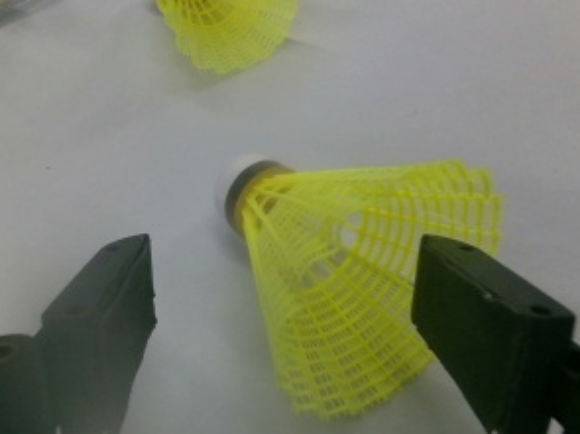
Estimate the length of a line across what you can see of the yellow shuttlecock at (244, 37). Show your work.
True size ≈ 5.4 cm
Endpoints: (175, 37), (286, 37)
Apparent size = 286 − 175 = 111 px
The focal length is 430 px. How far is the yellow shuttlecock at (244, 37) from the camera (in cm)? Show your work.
Depth = focal length × true size / apparent size = 430 × 5.4 / 111 = 20.9 cm
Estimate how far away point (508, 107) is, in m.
0.163
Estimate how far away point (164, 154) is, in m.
0.183
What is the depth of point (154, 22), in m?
0.247
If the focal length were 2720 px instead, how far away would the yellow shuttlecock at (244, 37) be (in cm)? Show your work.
Depth = focal length × true size / apparent size = 2720 × 5.4 / 111 = 132.3 cm
